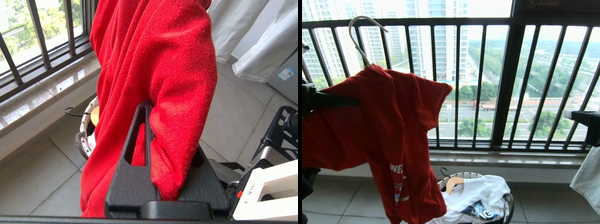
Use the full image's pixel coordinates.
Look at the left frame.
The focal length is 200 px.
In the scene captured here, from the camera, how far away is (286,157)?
0.644 m

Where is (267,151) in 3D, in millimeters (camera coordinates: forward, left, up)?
(637, -365, -123)

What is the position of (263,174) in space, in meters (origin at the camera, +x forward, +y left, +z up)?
(0.553, -0.309, -0.168)

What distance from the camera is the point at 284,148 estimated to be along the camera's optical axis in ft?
2.181

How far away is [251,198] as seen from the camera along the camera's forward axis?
523 mm

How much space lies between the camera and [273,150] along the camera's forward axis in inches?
25.27

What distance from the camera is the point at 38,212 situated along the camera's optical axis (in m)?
0.832

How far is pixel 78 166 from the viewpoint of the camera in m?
0.961

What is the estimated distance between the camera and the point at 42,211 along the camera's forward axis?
835mm

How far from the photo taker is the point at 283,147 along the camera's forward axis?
689 millimetres
